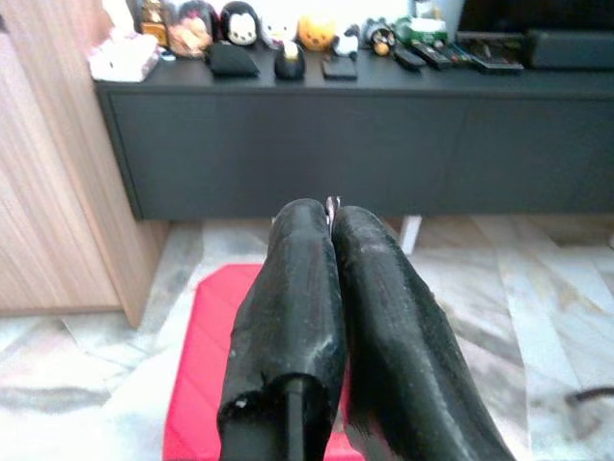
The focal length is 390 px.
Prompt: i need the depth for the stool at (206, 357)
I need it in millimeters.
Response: About 431 mm.

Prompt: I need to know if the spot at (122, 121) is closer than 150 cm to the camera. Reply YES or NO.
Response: YES

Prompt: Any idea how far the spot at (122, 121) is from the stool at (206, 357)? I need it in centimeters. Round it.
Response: Around 60 cm, point to point.

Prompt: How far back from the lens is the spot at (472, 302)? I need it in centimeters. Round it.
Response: 110 cm.

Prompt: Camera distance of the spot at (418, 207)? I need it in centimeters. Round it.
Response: Roughly 104 cm.

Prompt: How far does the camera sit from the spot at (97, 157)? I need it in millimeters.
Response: 792 mm.

